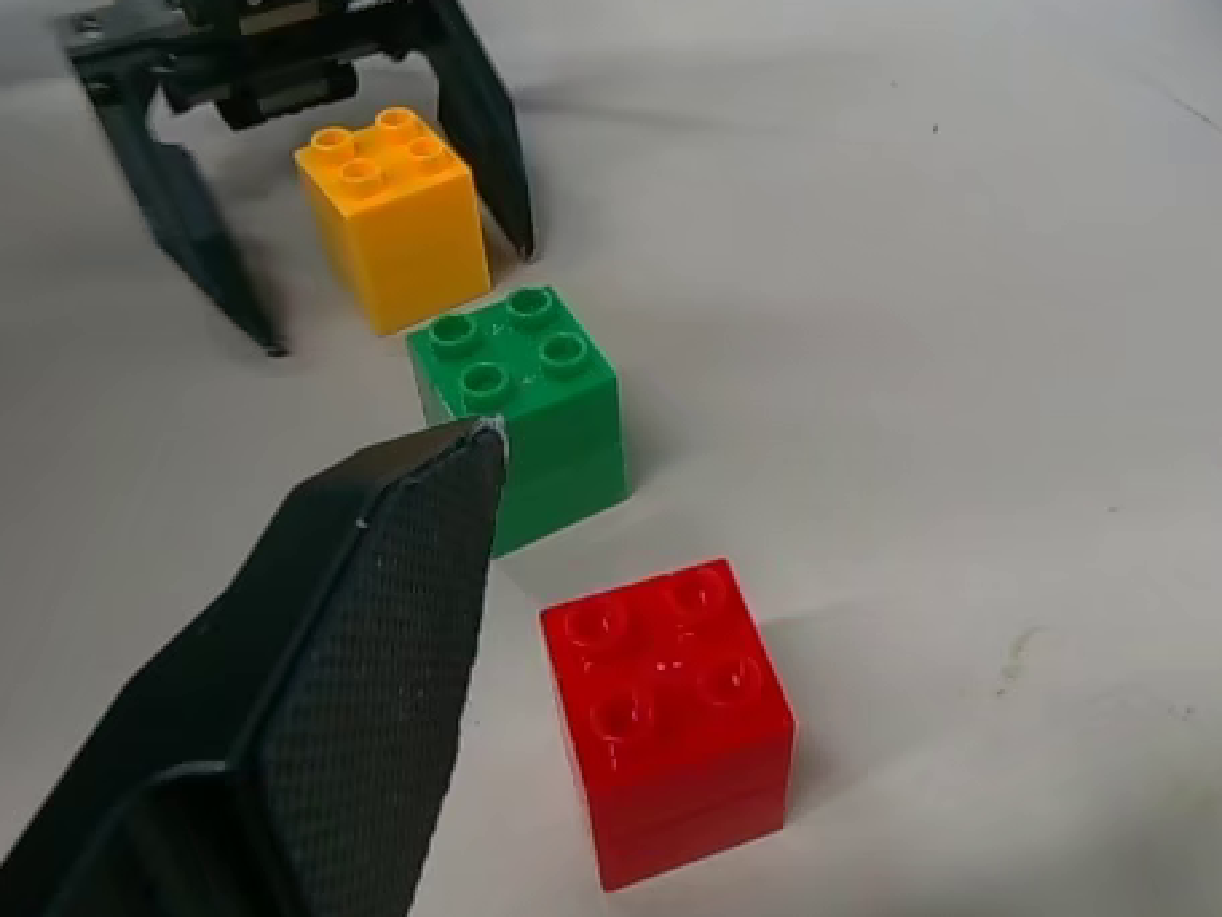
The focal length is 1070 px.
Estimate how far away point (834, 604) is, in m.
0.198
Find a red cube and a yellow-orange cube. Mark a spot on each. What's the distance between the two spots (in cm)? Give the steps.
Red cube: at (668, 717), depth ≈ 14.6 cm
Yellow-orange cube: at (392, 213), depth ≈ 22.8 cm
Gap in the image plane ≈ 10.3 cm
Depth gap = 22.8 − 14.6 = 8.2 cm
Total distance = √(gap in the image plane² + depth gap²) = √(10.3² + 8.2²) = 13.2 cm
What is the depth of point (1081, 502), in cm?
21.8
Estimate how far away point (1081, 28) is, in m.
0.383
